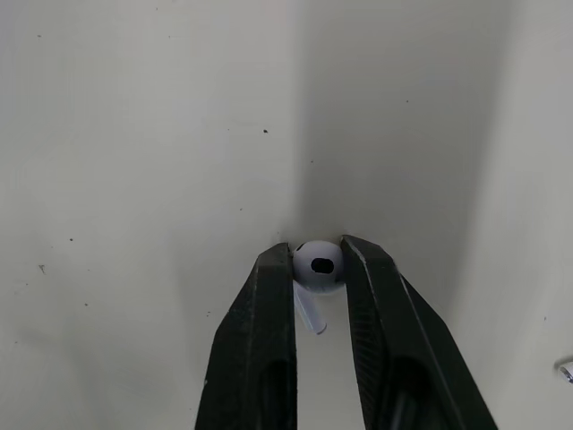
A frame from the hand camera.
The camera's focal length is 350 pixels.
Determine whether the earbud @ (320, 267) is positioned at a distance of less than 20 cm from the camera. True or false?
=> true
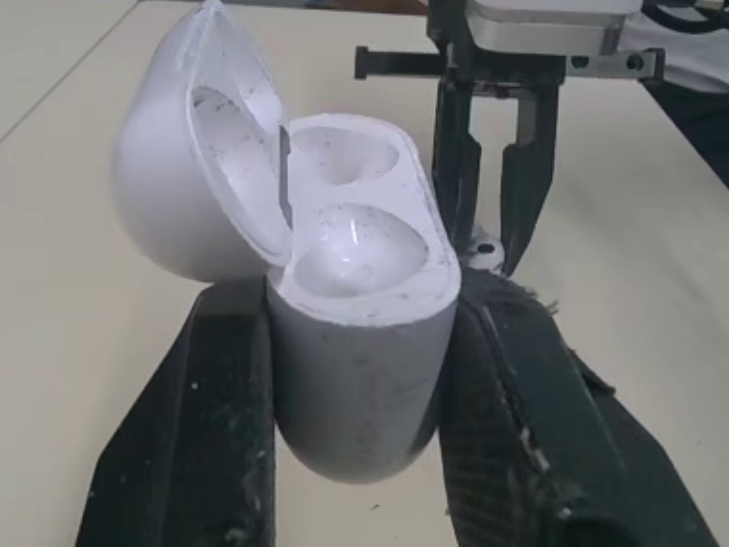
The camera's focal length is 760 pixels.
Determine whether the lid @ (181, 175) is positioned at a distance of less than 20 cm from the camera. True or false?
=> true
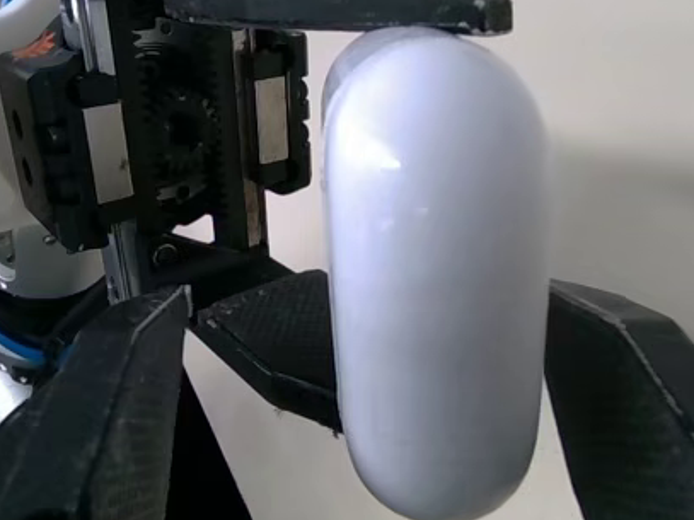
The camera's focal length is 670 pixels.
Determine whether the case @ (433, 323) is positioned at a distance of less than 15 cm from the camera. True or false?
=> true
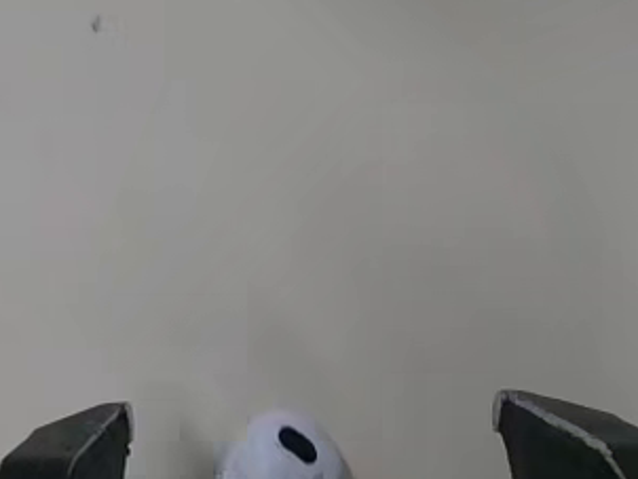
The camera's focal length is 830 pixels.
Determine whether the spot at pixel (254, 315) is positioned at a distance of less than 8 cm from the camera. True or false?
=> false
